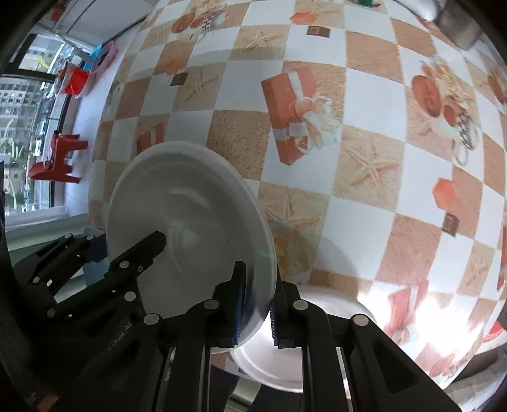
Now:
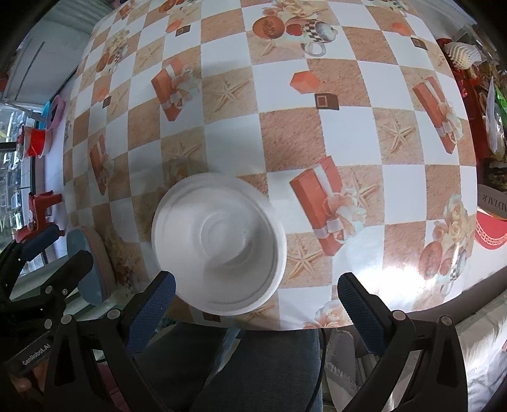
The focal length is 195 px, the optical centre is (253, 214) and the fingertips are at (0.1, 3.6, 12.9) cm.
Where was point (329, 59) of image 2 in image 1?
[468, 173]
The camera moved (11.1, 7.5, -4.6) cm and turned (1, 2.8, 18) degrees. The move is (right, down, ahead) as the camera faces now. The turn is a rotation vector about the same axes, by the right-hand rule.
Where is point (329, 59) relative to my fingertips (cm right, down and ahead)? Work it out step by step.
Same point in image 1: (468, 173)
Lens distortion: too large to triangulate
Depth by eye ≈ 16.4 cm
Right of the camera ≈ 9.2 cm
Down from the camera ≈ -18.7 cm
From the fingertips = (right, down, depth) - fingertips = (9.2, -18.7, 16.4) - (0.1, 3.6, 12.9) = (9.1, -22.3, 3.5) cm
If I closed now, would that point be between the fingertips? no
